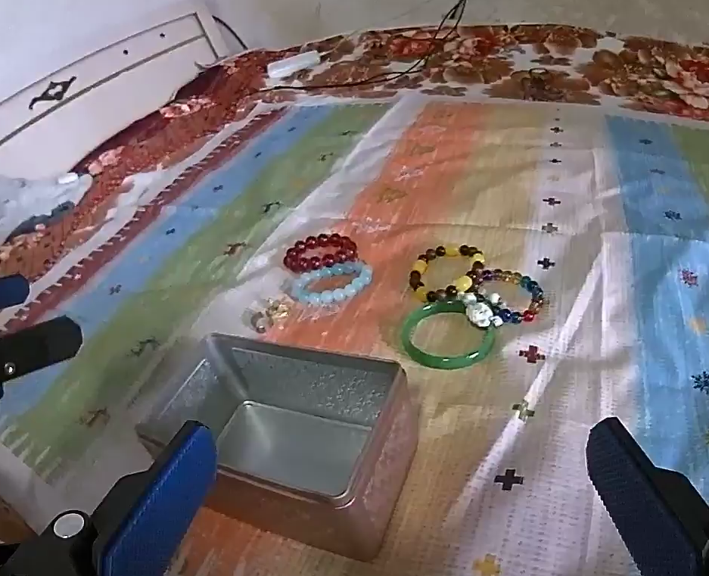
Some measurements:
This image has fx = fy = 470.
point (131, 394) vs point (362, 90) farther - Point (362, 90)
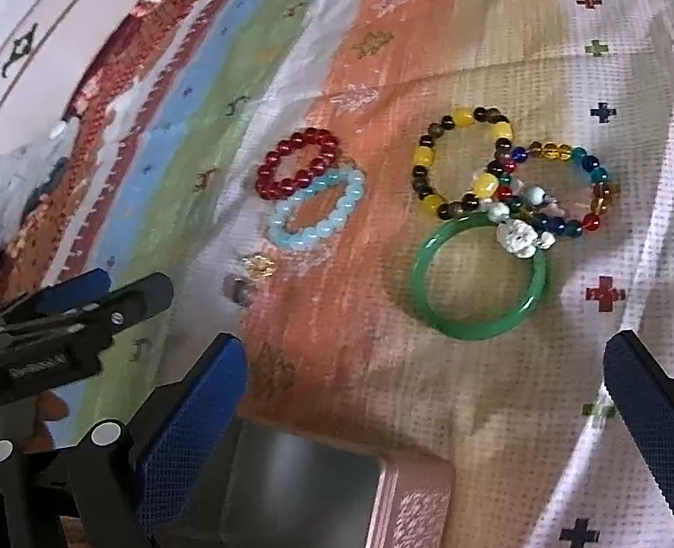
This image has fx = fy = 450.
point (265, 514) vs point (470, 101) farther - Point (470, 101)
